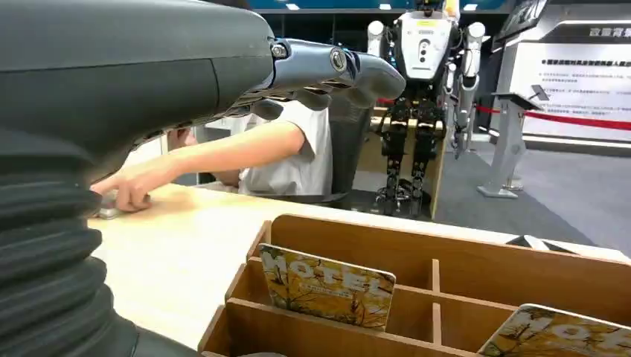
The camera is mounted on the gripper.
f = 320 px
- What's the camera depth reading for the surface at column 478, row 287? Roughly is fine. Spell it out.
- one hundred sixty-three millimetres
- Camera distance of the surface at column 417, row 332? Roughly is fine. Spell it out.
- one hundred forty-eight millimetres
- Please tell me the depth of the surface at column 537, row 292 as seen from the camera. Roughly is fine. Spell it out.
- one hundred fifty-six millimetres
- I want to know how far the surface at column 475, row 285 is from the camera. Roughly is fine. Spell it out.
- one hundred sixty-three millimetres
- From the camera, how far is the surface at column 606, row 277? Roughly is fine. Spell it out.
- one hundred forty-eight millimetres
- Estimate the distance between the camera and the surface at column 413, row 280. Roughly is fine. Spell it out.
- one hundred seventy millimetres
